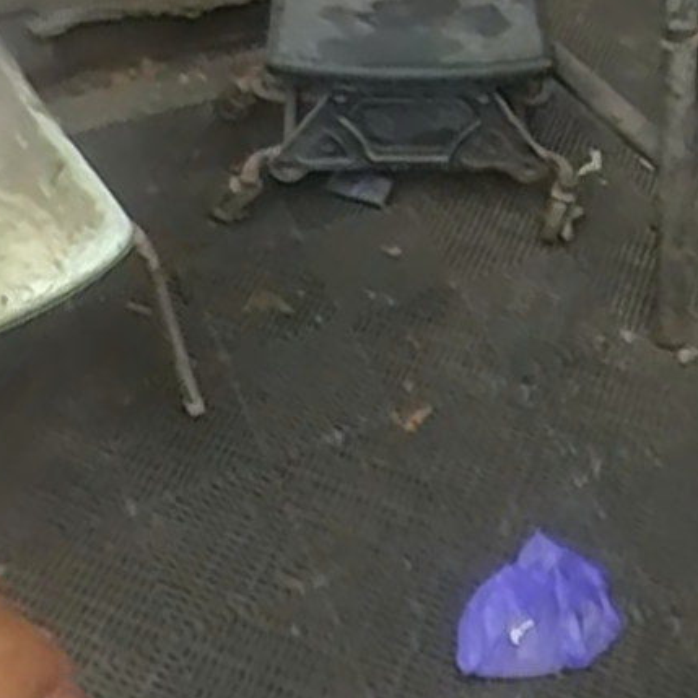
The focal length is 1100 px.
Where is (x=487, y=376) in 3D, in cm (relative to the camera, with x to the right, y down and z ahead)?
(20.8, 4.0, 166.9)

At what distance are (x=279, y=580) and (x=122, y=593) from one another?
0.203 m

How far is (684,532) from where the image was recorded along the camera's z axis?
1562 millimetres

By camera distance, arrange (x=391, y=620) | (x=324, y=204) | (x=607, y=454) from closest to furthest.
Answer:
(x=391, y=620)
(x=607, y=454)
(x=324, y=204)

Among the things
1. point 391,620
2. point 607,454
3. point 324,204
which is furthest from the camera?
point 324,204

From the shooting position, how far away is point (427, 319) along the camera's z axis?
68.66 inches

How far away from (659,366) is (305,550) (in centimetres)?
61.7

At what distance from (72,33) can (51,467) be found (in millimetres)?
1038

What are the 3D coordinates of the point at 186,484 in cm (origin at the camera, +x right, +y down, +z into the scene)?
(-23.0, 18.9, 157.6)

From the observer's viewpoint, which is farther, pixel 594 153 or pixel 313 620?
pixel 594 153

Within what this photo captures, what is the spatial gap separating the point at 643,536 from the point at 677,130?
0.564 metres

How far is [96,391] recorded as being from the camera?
168.0 centimetres

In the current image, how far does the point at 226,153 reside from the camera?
6.303 ft

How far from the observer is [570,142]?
74.81 inches

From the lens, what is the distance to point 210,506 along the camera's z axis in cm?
154.9

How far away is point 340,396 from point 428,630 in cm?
38.2

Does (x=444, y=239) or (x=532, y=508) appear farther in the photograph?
(x=444, y=239)

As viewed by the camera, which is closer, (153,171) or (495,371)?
(495,371)

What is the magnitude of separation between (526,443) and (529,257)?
0.345 metres

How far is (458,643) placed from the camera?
1408 mm

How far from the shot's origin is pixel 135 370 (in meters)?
1.681

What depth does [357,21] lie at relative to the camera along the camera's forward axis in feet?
5.567

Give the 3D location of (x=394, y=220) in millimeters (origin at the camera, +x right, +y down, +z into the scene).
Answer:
(77, -217, 1840)
